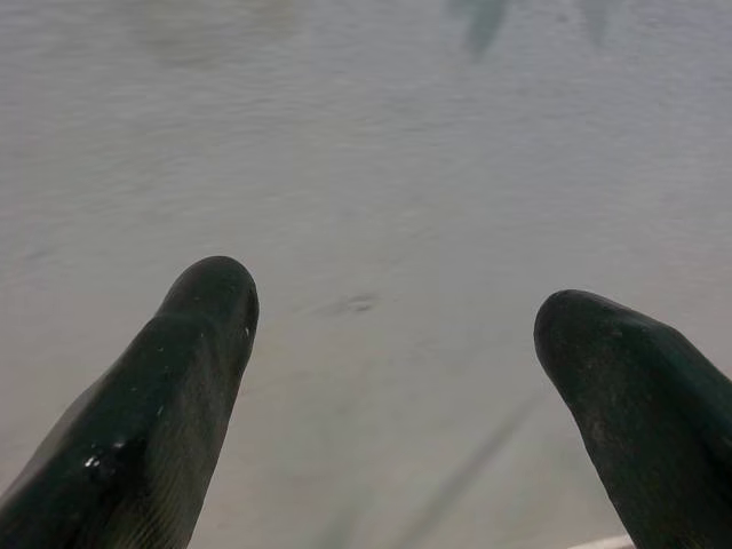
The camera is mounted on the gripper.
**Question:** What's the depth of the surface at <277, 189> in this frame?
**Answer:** 20.2 centimeters

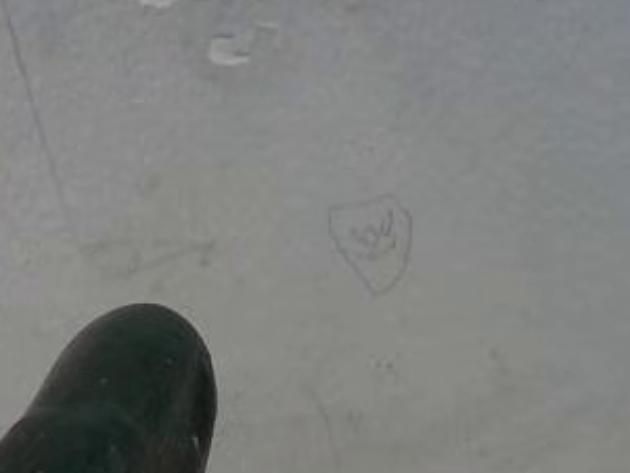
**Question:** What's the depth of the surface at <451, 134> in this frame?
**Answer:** 42.6 centimeters

